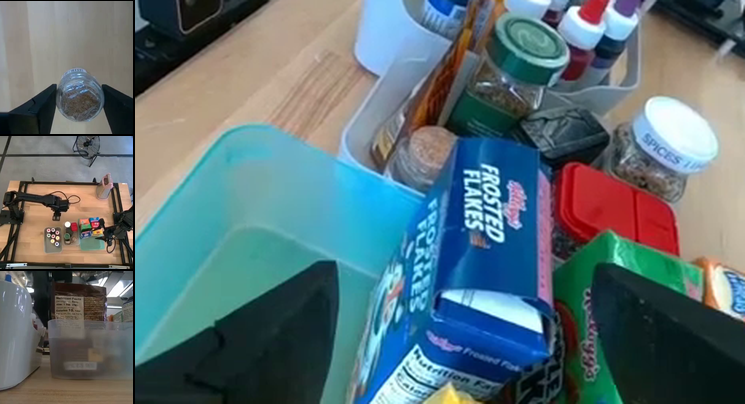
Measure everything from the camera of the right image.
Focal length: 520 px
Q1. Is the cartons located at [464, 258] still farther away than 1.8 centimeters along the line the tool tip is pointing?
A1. yes

